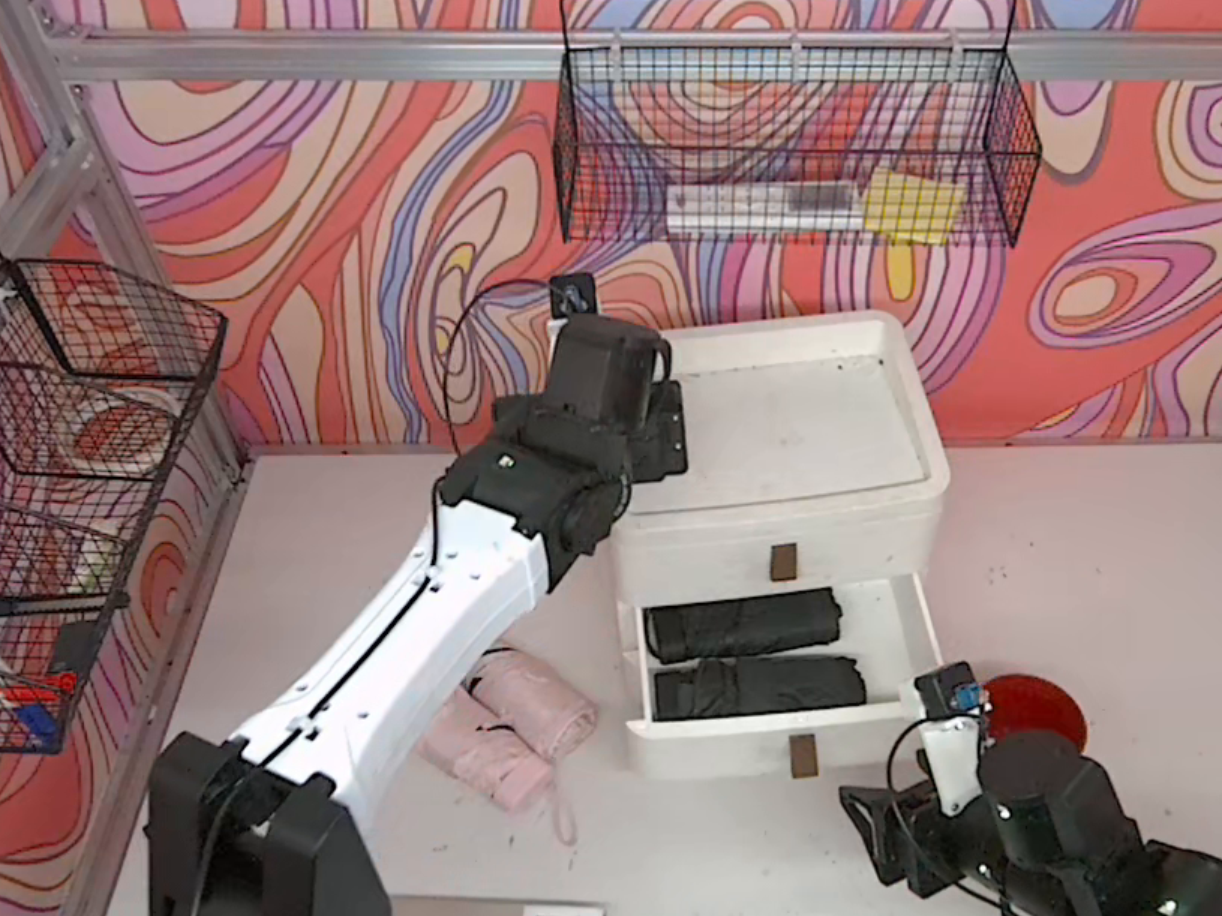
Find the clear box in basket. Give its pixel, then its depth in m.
(774, 207), 0.828 m
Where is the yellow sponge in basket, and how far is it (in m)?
(922, 206), 0.926 m
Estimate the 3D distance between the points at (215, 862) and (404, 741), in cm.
10.3
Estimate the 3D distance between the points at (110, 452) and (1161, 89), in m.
0.92
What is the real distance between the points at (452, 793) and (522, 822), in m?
0.07
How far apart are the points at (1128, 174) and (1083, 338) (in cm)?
18.6
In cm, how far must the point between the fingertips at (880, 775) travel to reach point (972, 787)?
10.4
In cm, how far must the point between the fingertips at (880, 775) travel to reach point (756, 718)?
10.5
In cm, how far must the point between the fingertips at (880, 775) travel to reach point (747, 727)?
10.7
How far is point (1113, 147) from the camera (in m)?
1.01
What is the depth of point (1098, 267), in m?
1.10
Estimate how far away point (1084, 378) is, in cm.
120.5
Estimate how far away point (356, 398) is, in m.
1.22
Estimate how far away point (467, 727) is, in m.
0.96
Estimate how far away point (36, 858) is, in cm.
93.1
